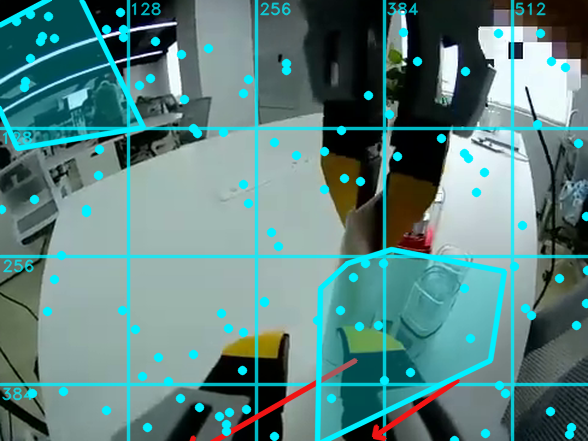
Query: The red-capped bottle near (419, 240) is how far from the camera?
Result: 0.5 ft
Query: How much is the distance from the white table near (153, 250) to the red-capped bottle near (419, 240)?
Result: 1.3 ft
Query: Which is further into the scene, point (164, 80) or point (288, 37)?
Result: Point (164, 80)
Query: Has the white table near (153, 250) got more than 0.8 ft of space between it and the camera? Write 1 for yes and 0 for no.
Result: 1
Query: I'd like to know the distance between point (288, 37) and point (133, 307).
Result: 12.4 ft
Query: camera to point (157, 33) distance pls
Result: 11.5 ft
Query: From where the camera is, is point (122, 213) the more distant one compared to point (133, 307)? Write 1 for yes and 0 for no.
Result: 1
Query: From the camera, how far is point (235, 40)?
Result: 7.9 ft
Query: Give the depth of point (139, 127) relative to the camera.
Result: 6.9 ft
